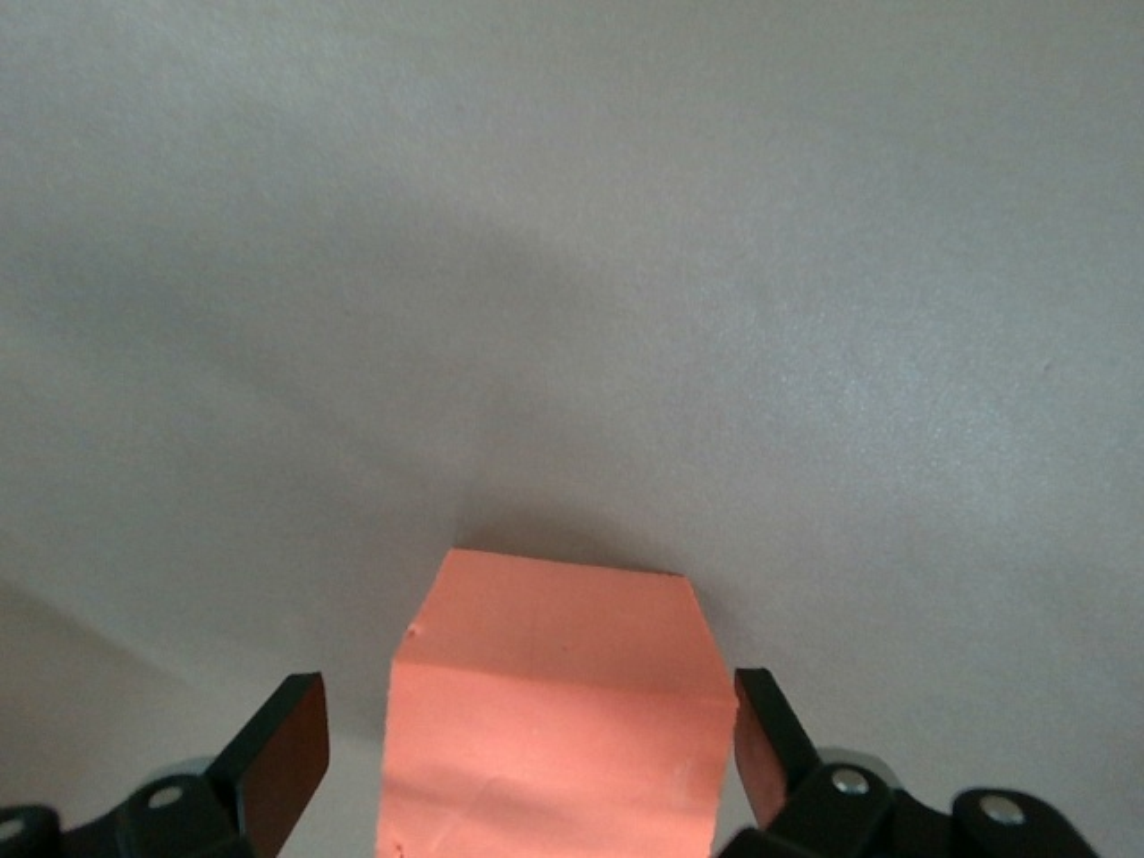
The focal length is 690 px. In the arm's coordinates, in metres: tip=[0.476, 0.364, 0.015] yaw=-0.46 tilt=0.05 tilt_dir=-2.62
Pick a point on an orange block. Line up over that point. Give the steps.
Orange block: pixel (562, 715)
Where the gripper would land: (530, 683)
Error right in the picture ≈ 0.009 m
Error up in the picture ≈ 0.016 m, ignoring height (the point only appears below the landing spot because of the viewpoint)
Picture right, in the arm's axes = (cos(yaw), sin(yaw)) = (cos(-0.46), sin(-0.46)) = (0.896, -0.444)
Picture up, in the arm's axes = (-sin(yaw), cos(yaw)) = (0.444, 0.896)
Move = error right × picture right + error up × picture up = 0.009 × (0.896, -0.444) + 0.016 × (0.444, 0.896) = (0.015, 0.010) m
Goal = tip + move = (0.476, 0.364) + (0.015, 0.010) = (0.491, 0.374) m
Length of the move = √(0.015² + 0.010²) = 0.018 m
Already lined up (within 0.02 m)? 0.018 < 0.02, so yes
